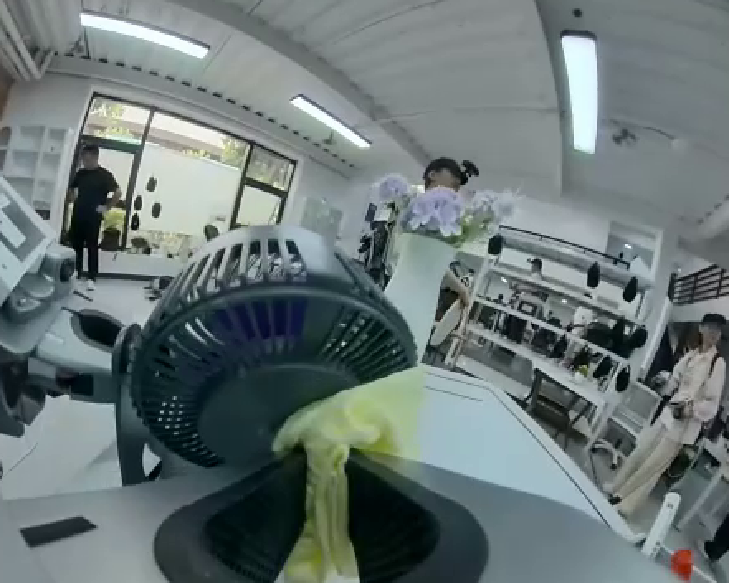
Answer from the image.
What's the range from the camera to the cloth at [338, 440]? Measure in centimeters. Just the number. 9.0
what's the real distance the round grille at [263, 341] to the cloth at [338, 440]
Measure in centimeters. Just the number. 5.1
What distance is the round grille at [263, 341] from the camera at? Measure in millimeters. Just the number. 88
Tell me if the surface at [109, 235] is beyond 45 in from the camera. Yes
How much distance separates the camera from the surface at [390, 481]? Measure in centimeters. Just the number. 6.9
